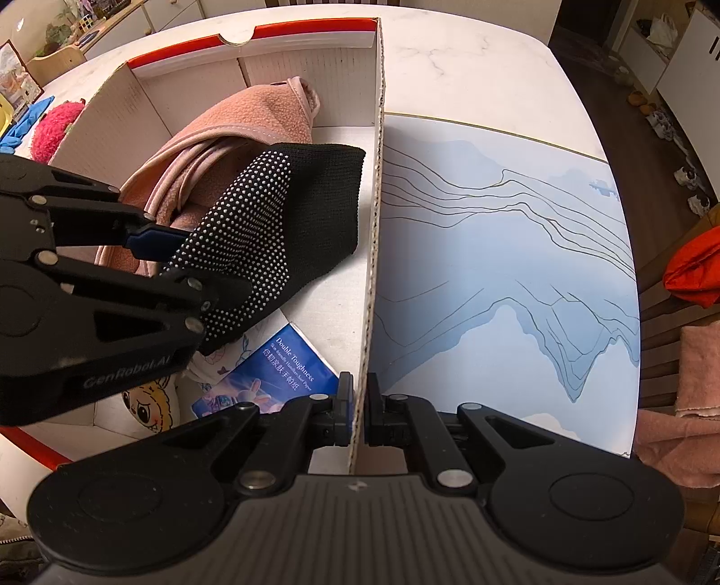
> Looking at this photo, what's the depth of the point at 464,311? Use centimeters.
approx. 18.4 cm
> How far into the scene is the point at 456,472, counting from the camera? Use centimeters.
approx. 5.3 cm
> Length of the straight line joining the point at 324,135 and the point at 456,472? Use centimeters.
approx. 23.8 cm
> how far is it the point at 258,343 to the point at 111,150
Use centimeters.
approx. 17.1 cm
> Compute the depth difference, the point at 324,135 minus the point at 514,366. Use centimeters.
approx. 6.1 cm
> Compare the point at 258,343 with the point at 587,59: which one is closer to the camera?
the point at 258,343
> How much distance separates the camera from the point at 111,150? Use centimeters.
approx. 16.7 cm
